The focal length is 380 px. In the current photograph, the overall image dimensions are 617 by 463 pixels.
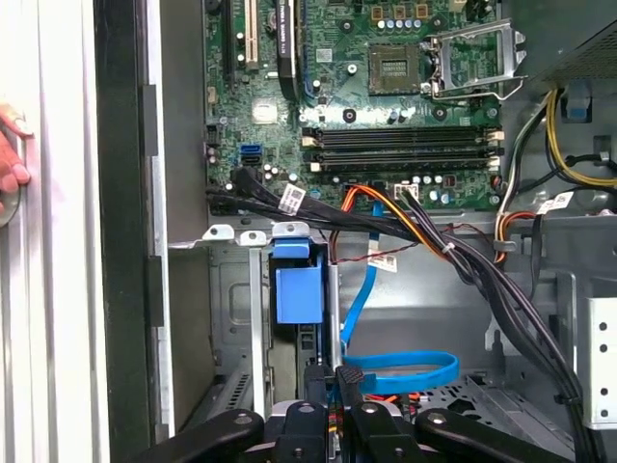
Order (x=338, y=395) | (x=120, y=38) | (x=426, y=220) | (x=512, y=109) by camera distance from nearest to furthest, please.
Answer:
(x=338, y=395), (x=120, y=38), (x=426, y=220), (x=512, y=109)

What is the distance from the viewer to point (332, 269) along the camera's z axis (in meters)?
0.191

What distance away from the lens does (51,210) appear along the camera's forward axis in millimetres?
345

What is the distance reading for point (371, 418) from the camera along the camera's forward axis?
109 mm

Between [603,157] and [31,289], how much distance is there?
0.519 meters

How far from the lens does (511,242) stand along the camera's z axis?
0.286 m

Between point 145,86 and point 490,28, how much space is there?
27.9 centimetres

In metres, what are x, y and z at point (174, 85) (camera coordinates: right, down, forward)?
(-0.083, -0.095, 0.240)

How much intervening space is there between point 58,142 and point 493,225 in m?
0.391

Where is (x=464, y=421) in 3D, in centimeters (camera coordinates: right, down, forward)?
(4.4, 5.2, 10.6)

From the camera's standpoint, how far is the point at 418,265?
33.9 cm

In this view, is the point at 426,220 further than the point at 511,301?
Yes

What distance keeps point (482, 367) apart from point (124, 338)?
0.300 metres

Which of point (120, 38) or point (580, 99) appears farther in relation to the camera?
point (580, 99)

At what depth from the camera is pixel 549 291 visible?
1.038ft

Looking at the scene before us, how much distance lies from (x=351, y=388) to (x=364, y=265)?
20.5cm

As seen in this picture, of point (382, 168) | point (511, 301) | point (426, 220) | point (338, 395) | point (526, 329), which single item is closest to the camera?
point (338, 395)

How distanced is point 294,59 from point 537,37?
179mm

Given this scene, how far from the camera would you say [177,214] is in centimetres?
24.0

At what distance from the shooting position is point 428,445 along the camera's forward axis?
0.106 meters

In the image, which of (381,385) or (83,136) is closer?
(381,385)

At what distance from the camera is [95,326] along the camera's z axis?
1.129 ft

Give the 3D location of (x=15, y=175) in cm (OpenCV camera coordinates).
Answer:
(-25.3, -5.3, 33.0)
